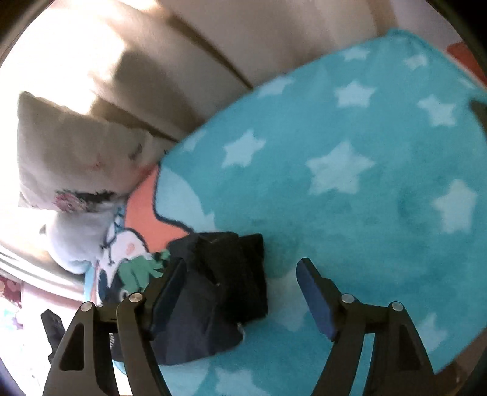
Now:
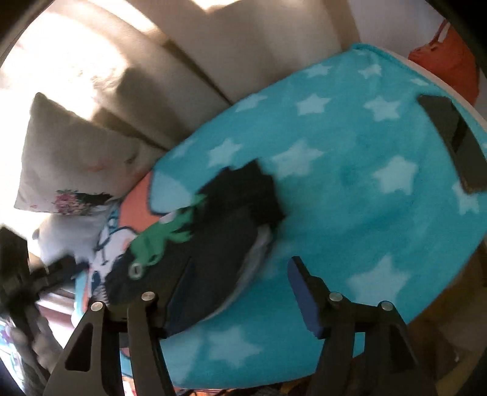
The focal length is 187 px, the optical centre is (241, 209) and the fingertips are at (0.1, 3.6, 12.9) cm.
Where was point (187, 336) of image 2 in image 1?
[194, 366]
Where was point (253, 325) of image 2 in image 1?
[265, 368]
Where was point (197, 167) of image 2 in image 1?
[211, 166]
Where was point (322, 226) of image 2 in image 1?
[372, 274]
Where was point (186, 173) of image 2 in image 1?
[197, 173]
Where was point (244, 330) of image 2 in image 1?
[255, 371]
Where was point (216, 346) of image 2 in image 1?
[223, 380]
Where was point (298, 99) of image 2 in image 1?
[335, 86]
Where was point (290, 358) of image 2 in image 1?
out of view
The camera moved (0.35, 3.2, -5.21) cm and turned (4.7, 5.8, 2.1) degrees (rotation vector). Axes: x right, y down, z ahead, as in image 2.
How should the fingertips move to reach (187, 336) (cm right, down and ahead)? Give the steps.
Same point in image 1: (194, 366)
Lens distortion: too large to triangulate
Depth ≈ 18.2 cm
Right of the camera ≈ -6.5 cm
Down from the camera ≈ 15.5 cm
From the fingertips = (right, down, depth) − fingertips = (-6.5, 15.5, 18.2) − (0.1, 3.6, 12.9) = (-6.6, 11.9, 5.3) cm
Between the fingers? no
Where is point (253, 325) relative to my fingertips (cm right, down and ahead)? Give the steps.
Same point in image 1: (265, 368)
Lens distortion: too large to triangulate
Depth ≈ 15.7 cm
Right of the camera ≈ 1.2 cm
Down from the camera ≈ 11.3 cm
From the fingertips = (right, down, depth) − fingertips = (1.2, 11.3, 15.7) − (0.1, 3.6, 12.9) = (1.1, 7.7, 2.8) cm
Between the fingers? no
